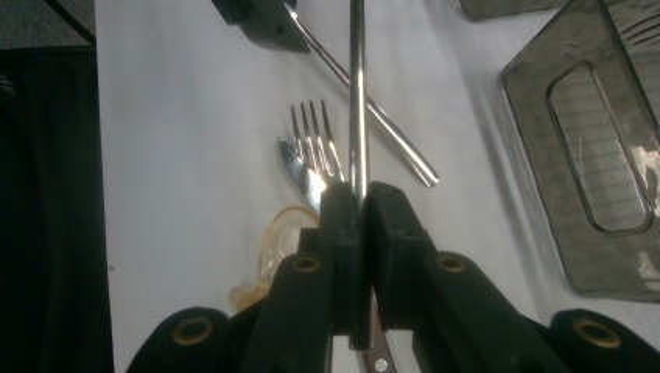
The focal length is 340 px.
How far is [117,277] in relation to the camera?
17.2cm

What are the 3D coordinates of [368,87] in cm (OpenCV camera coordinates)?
(2.4, -6.3, 21.5)

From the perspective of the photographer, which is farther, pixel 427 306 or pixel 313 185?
pixel 313 185

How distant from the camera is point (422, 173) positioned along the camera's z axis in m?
0.202

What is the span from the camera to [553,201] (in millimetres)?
194

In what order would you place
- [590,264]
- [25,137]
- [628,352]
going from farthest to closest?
[25,137], [590,264], [628,352]

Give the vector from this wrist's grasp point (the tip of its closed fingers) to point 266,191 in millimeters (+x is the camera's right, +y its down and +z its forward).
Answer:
(-44, -3, 79)

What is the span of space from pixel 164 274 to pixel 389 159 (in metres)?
0.140

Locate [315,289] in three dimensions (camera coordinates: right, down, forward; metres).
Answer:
(-0.003, 0.019, 0.061)

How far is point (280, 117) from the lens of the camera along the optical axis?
0.668 ft

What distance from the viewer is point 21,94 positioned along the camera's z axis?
263mm

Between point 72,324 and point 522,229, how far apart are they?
0.276 metres

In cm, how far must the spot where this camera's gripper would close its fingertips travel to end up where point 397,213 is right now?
2.8

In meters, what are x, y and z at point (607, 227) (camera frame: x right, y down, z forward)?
(0.135, 0.020, 0.163)

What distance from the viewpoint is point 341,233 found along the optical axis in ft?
0.262

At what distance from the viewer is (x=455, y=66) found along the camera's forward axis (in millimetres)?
225

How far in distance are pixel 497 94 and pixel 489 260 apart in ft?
0.359

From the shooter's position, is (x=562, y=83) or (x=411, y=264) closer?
(x=411, y=264)

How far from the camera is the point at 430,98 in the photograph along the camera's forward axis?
0.712 ft

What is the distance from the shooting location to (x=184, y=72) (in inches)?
8.07

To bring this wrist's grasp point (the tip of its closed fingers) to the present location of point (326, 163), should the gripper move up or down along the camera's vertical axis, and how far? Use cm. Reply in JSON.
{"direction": "up", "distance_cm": 2.0}

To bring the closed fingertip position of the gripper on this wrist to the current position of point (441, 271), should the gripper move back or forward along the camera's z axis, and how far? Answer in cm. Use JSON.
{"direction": "back", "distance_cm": 4.5}

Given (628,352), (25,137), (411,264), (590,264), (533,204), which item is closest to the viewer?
(628,352)

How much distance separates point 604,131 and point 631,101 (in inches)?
0.72

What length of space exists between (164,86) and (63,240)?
4.80 inches

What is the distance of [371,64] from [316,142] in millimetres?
66

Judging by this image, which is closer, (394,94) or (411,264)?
(411,264)
